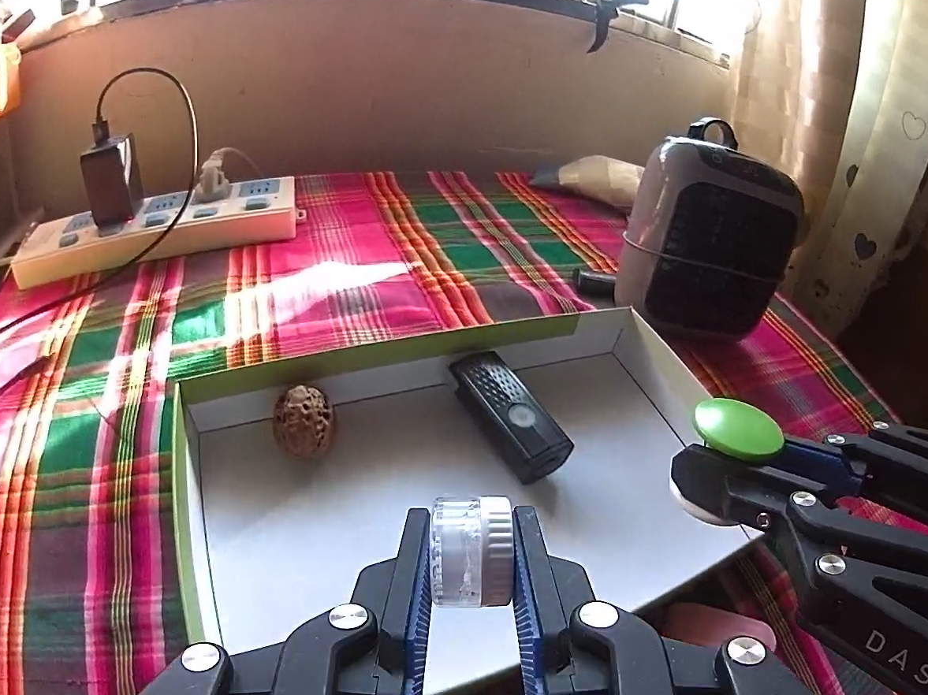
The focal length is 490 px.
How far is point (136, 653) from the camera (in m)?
0.131
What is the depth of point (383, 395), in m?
0.233
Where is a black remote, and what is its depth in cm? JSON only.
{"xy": [527, 436], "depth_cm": 20.2}
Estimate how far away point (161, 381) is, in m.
0.222
